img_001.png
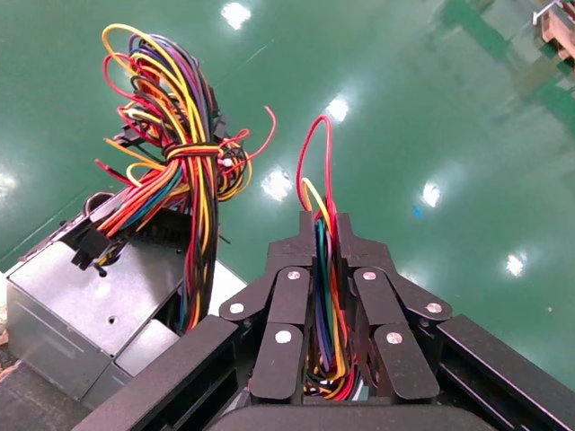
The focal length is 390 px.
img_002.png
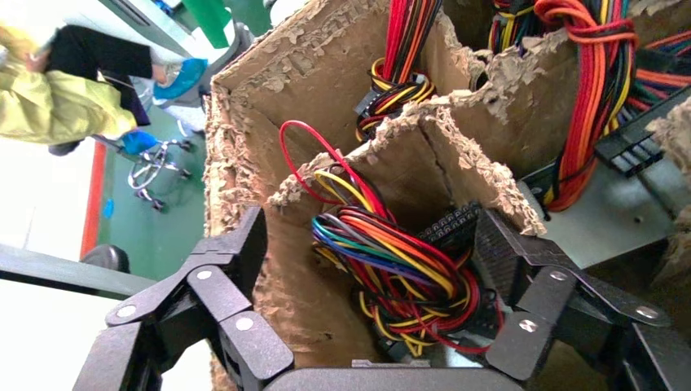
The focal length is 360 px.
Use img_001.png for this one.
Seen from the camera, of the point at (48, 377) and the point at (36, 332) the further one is the point at (48, 377).
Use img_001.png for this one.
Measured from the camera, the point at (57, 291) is 0.221 metres away.
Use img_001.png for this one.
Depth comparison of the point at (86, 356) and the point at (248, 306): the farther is the point at (86, 356).
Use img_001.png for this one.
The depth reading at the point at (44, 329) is 0.238 metres.
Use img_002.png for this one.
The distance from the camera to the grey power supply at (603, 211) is 0.198 metres.
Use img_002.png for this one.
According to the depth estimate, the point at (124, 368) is 0.073 metres from the camera.
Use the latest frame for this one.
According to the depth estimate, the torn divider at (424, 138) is 0.170 metres from the camera.
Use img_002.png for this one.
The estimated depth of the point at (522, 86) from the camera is 0.166 metres.
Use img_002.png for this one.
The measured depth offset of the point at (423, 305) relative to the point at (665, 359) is 0.107 metres.
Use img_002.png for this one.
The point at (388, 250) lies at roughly 0.164 metres from the camera.
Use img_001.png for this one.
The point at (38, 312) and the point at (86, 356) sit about 0.038 metres from each other.
